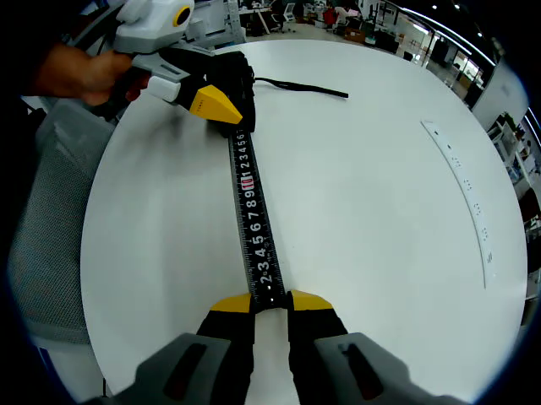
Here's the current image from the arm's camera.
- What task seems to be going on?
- pulling out a tape measure
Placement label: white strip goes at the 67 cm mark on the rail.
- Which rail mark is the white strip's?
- 67 cm
- please estimate depth for the case @ column 234, row 75
- Its depth is about 13.2 centimeters.
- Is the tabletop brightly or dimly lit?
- brightly lit
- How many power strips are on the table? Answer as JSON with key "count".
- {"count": 1}
- Work out how far the surface at column 335, row 250 is from the camera's viewpoint.
- Depth: 13.4 centimeters.
